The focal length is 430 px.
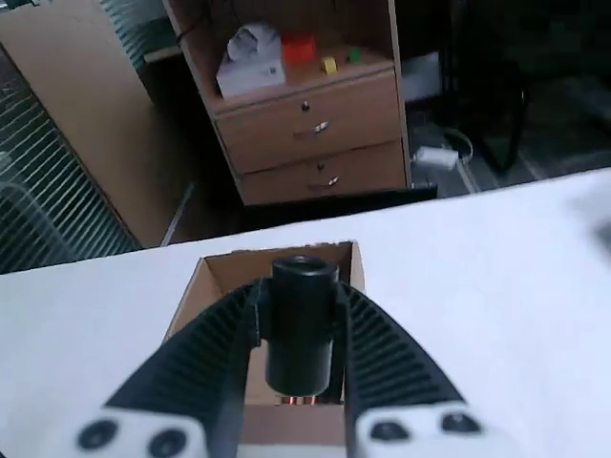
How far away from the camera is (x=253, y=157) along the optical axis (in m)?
1.048

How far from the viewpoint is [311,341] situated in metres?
0.127

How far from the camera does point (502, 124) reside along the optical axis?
4.788ft

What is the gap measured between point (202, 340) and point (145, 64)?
118.6 centimetres

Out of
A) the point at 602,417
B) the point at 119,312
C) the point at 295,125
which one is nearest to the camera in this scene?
the point at 602,417

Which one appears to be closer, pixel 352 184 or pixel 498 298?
pixel 498 298

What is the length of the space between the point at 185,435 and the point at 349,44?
1.169 m

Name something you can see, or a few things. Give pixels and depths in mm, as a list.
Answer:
- wooden drawer cabinet (305, 124): 992 mm
- smooth black cylindrical sleeve (301, 329): 126 mm

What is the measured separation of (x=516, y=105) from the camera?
3.969 ft

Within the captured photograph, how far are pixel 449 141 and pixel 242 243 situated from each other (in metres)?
1.211

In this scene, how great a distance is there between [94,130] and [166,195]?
27.1cm

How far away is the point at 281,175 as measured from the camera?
1.077 metres

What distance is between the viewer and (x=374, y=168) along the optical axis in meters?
1.062

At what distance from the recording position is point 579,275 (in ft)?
1.138

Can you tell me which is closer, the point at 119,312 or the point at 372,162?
the point at 119,312

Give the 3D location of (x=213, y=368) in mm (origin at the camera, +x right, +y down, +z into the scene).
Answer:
(-19, 31, 93)

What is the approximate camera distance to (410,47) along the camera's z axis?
138.0 centimetres

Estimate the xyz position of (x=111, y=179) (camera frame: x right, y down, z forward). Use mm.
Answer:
(-408, -91, 925)
